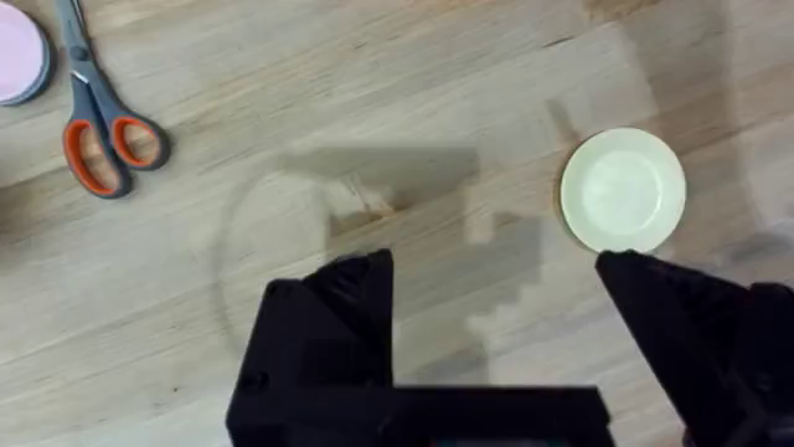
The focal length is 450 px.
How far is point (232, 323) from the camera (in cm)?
39.7
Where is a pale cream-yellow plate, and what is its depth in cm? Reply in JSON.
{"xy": [623, 190], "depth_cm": 40.7}
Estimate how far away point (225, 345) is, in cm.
39.8
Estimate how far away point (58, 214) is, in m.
0.38
